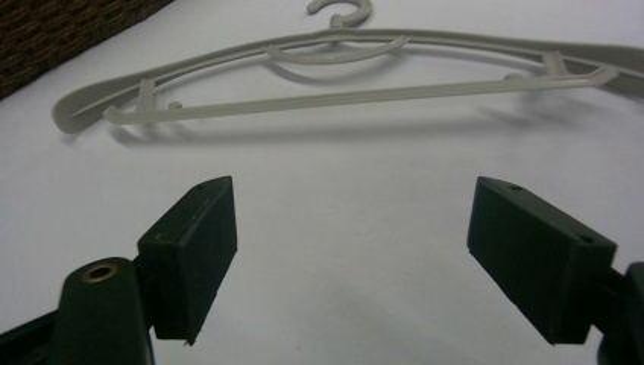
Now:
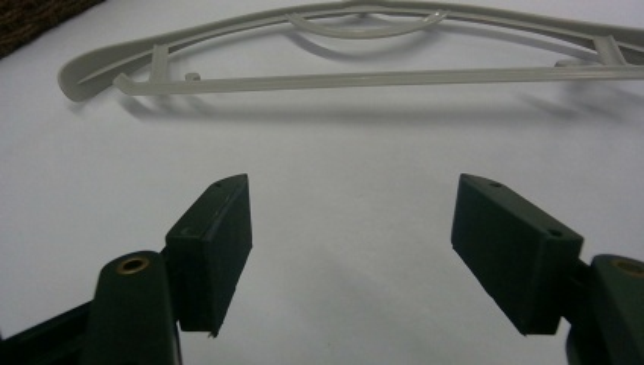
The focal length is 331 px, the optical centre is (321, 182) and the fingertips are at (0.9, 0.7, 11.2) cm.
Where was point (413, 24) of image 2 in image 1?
[379, 49]
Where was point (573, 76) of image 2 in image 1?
[531, 86]
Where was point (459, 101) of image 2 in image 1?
[424, 115]
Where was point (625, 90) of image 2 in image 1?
[574, 98]
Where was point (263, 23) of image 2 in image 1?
[243, 55]
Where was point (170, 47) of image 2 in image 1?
[157, 81]
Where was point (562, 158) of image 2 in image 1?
[520, 163]
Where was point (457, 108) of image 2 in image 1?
[423, 122]
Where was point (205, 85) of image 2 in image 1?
[187, 112]
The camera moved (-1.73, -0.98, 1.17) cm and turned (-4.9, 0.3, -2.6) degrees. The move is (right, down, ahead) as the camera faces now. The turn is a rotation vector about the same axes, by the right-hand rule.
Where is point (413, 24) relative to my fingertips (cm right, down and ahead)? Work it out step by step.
In image 1: (379, 49)
Lens distortion: small
Corrected for the turn = (379, 49) rotated by (4.9, -0.3, 2.6) degrees = (386, 18)
Disparity in x = 386 - 413 = -27 px
Pixels from centre = 386 - 321 = 65 px
Depth = (focal length · move right - pixels from centre · move ahead) / disparity = (331 · (-1.73) - 65 · 1.17) / (-27) = (-572.63 - 76.05) / (-27) = -648.68 / (-27) = 24.0 cm
Right of the camera = (x - centre x) · depth / focal length = (413 - 321) · 24.0 / 331 = 6.7 cm
Down from the camera = (y - centre y) · depth / focal length = (24 - 182) · 24.0 / 331 = -11.5 cm
Offset = (right, down, depth) - fingertips = (6.7, -11.5, 24.0) - (0.9, 0.7, 11.2) = (5.8, -12.2, 12.8) cm
Would closing now pinch that exact spot? no
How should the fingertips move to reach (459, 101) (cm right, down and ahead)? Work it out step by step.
In image 1: (424, 115)
Lens distortion: small
Corrected for the turn = (424, 115) rotated by (4.9, -0.3, 2.6) degrees = (428, 90)
Disparity in x = 428 - 459 = -31 px
Pixels from centre = 428 - 321 = 107 px
Depth = (focal length · move right - pixels from centre · move ahead) / disparity = (331 · (-1.73) - 107 · 1.17) / (-31) = (-572.63 - 125.19) / (-31) = -697.82 / (-31) = 22.5 cm
Right of the camera = (x - centre x) · depth / focal length = (459 - 321) · 22.5 / 331 = 9.4 cm
Down from the camera = (y - centre y) · depth / focal length = (101 - 182) · 22.5 / 331 = -5.5 cm
Offset = (right, down, depth) - fingertips = (9.4, -5.5, 22.5) - (0.9, 0.7, 11.2) = (8.5, -6.2, 11.3) cm
Would closing now pinch that exact spot? no
